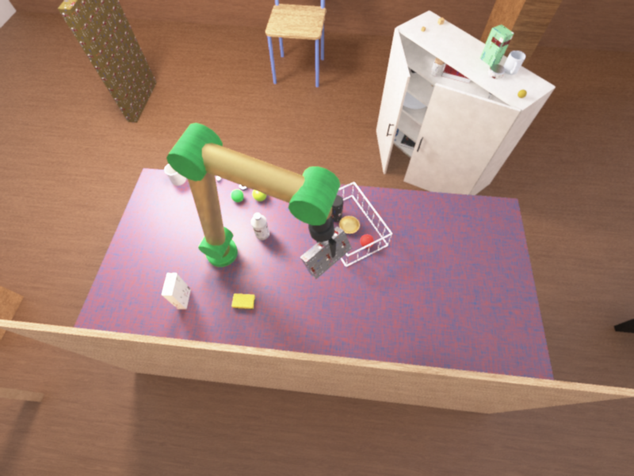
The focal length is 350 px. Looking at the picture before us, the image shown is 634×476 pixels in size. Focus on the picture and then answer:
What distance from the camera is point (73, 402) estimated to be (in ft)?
6.32

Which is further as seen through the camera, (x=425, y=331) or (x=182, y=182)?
(x=182, y=182)

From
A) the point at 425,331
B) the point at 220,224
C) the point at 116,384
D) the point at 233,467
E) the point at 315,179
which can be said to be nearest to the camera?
the point at 315,179

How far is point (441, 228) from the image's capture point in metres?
1.68

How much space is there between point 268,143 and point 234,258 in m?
1.49

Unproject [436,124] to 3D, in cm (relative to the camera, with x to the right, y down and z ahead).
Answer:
(70.5, -67.2, 209.5)

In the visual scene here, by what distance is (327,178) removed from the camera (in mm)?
927

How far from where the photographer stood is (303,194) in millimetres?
897

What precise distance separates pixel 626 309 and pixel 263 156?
8.528ft

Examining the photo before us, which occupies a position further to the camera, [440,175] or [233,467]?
[440,175]

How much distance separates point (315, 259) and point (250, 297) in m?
0.45

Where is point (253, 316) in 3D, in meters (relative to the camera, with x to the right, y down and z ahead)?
(-0.267, 0.330, 1.484)

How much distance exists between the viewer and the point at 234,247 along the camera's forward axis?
5.261ft

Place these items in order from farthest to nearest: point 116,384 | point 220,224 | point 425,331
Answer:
1. point 116,384
2. point 425,331
3. point 220,224

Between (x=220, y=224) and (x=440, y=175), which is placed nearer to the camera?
(x=220, y=224)

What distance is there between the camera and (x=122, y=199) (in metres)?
2.57

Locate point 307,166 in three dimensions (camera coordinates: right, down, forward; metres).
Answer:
(-0.076, -0.541, 2.703)

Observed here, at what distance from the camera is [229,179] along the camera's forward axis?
968 mm

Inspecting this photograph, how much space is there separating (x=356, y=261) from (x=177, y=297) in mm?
766

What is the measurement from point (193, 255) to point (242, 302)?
0.34 m

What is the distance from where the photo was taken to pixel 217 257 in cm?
151.6

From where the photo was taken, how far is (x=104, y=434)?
1.85 meters

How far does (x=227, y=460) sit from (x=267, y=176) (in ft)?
5.19
